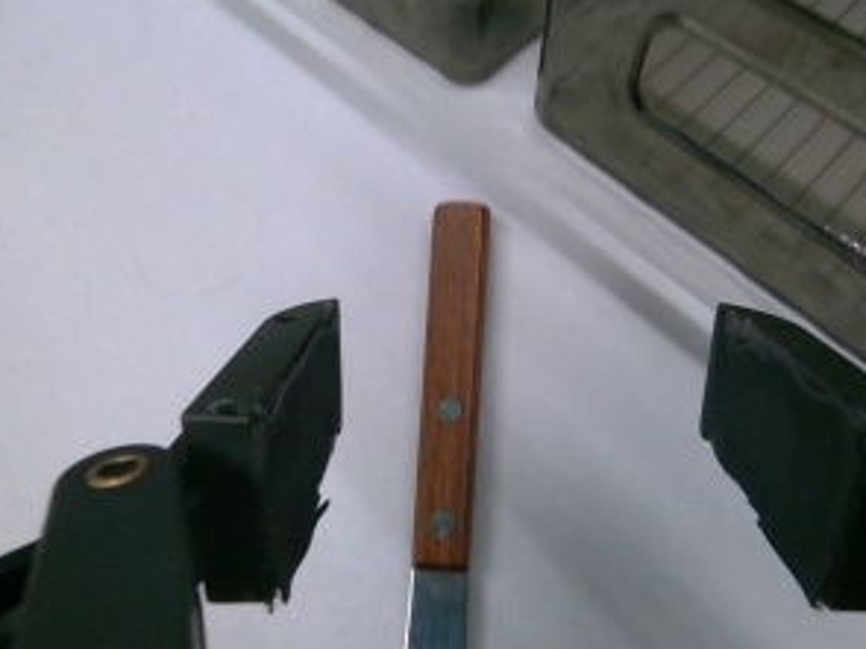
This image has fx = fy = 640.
Q: Can I get the width of the orange-brown handle located at [462, 218] (centimetres)? Number only.
A: 1.4
Q: Looking at this picture, how long is the orange-brown handle located at [462, 218] (centimetres)? Number only.
A: 9.7
Q: How much distance separates the camera from the orange-brown handle located at [462, 218] (centimetres)? Number only.
A: 18.1
